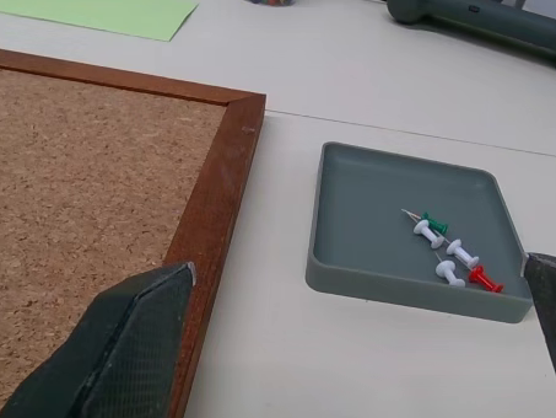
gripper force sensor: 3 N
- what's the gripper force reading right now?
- 3 N
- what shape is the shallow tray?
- square with rounded corners
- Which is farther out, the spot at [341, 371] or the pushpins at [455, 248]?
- the pushpins at [455, 248]
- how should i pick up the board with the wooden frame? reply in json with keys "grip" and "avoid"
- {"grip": "hold it by the wooden frame", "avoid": "digging into the cork surface"}
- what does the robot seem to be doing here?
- it looks like it's getting ready to take pushpins from the tray and stick them in the cork board.
